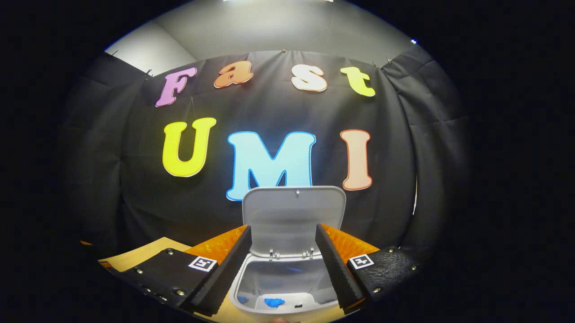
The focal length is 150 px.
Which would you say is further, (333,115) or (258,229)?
(333,115)

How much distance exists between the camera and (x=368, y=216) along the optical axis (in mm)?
540

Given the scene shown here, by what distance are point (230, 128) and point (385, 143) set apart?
0.716 metres

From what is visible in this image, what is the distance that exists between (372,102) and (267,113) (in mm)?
557

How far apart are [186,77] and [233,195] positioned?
0.803 metres

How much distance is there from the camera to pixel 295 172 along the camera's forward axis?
0.526m

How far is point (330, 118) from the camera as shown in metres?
0.560

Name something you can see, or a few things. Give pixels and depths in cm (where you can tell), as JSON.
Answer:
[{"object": "lid", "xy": [294, 216], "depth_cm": 24.3}, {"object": "open bin", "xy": [288, 280]}]

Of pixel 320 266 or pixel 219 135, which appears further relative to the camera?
pixel 219 135

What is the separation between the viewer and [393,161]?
1.827 ft

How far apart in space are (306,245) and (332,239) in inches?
7.39

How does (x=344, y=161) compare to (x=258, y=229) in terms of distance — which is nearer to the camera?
(x=258, y=229)

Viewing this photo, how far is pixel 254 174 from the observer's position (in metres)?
0.517

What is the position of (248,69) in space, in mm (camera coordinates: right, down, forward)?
(-183, -562, 572)

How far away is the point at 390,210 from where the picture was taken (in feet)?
1.752

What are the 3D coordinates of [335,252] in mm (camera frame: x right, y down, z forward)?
(39, 75, 83)

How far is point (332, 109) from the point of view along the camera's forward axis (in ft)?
1.853

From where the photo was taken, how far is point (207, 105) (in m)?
0.539
